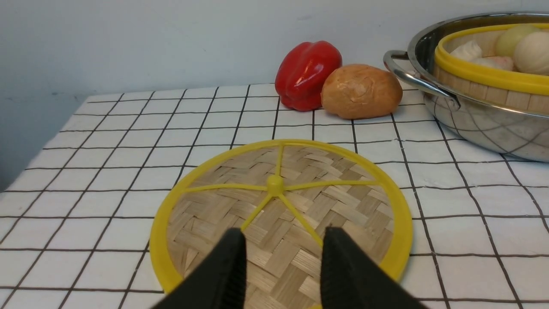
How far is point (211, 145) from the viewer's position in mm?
445

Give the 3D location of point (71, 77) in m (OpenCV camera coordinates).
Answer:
(-0.294, -0.118, 0.559)

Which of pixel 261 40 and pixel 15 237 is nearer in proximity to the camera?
pixel 15 237

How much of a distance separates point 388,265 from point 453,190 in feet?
0.41

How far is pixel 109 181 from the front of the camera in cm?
40.2

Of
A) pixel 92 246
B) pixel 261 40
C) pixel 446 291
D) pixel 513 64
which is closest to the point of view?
pixel 446 291

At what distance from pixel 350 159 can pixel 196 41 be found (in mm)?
285

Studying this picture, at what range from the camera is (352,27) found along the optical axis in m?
0.51

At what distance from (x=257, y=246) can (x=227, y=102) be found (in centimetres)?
27.9

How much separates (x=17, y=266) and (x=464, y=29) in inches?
20.62

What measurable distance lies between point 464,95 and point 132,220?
324mm

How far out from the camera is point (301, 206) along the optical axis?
330 millimetres

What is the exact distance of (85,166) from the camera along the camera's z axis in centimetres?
42.7

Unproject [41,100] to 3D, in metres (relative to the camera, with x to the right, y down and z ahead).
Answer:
(-0.349, -0.088, 0.579)

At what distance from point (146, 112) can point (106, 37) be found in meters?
0.11

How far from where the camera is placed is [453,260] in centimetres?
29.1

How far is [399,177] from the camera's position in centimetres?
37.2

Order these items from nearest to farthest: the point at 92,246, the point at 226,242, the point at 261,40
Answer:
the point at 226,242 < the point at 92,246 < the point at 261,40

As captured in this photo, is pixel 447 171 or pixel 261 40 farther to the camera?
pixel 261 40

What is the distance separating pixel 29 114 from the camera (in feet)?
1.94

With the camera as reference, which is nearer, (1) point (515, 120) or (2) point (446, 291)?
(2) point (446, 291)

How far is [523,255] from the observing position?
0.955 ft

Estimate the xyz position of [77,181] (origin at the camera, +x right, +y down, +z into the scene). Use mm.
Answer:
(-207, 23, 405)
